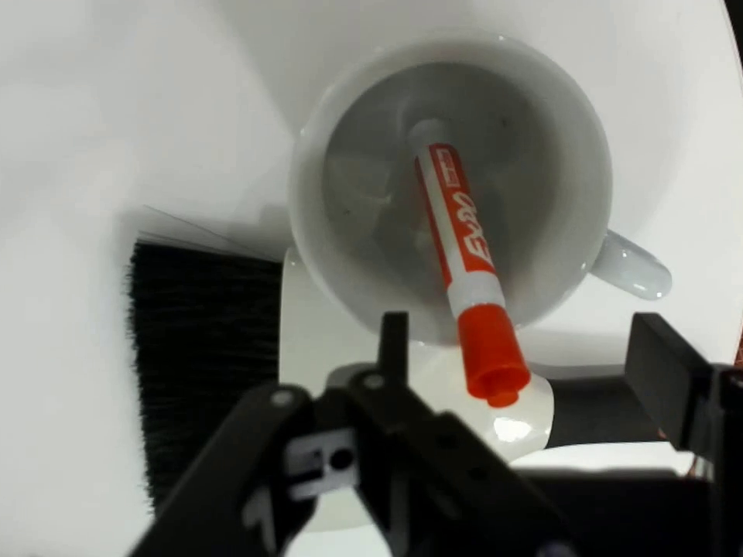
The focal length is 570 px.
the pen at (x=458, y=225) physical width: 1.7 cm
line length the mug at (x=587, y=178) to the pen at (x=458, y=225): 4.4 cm
